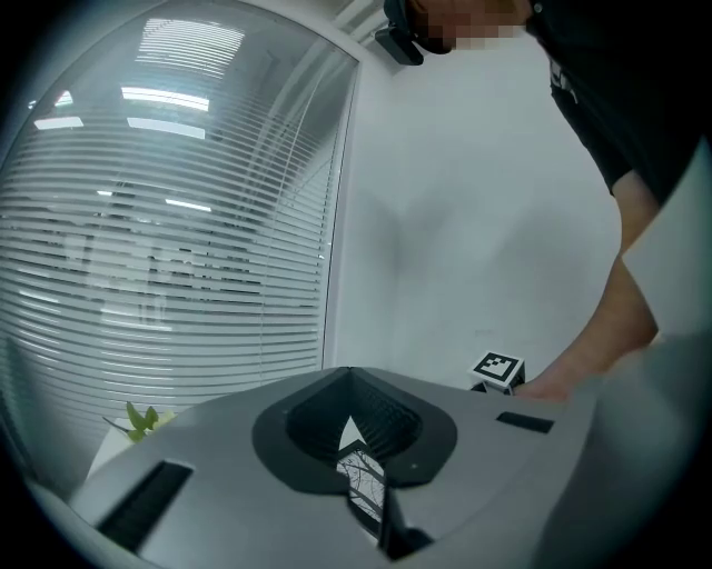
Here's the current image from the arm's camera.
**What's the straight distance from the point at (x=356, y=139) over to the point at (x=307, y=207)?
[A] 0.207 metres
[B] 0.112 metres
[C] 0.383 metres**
C

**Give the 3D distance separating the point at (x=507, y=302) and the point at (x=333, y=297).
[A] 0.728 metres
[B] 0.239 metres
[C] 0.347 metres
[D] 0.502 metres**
D

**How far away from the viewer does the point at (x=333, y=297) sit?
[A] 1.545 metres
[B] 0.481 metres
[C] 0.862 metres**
B

